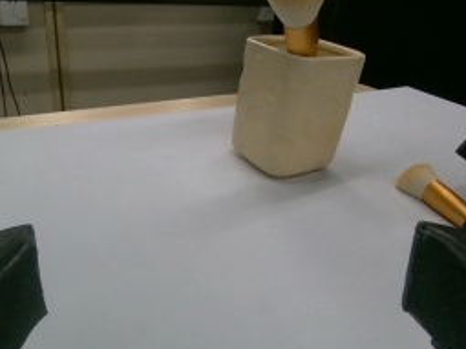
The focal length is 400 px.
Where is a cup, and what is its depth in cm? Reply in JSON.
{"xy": [296, 105], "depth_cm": 32.0}
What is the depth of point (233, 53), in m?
1.79
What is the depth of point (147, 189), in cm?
33.0
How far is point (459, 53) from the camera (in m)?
0.93
